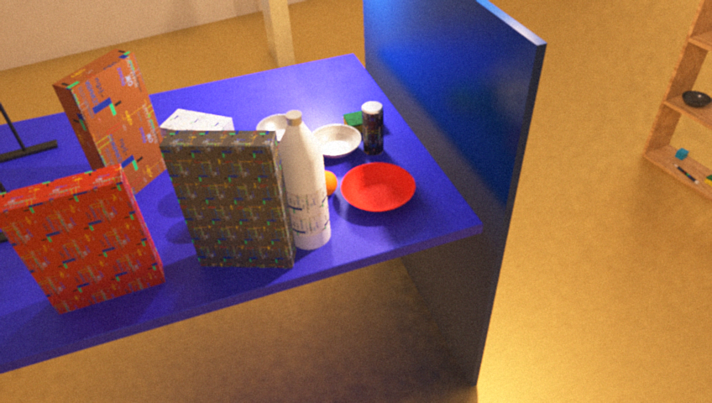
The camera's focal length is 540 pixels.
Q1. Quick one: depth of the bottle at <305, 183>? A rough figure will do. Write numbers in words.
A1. One hundred four centimetres

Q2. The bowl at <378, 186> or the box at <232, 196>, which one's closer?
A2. The box

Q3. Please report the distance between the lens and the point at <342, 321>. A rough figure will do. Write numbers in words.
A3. One hundred eighty-seven centimetres

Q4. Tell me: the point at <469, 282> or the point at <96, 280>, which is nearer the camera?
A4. The point at <96, 280>

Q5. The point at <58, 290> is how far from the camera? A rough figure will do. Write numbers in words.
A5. One hundred two centimetres

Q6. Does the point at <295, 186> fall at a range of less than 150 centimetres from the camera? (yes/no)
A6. Yes

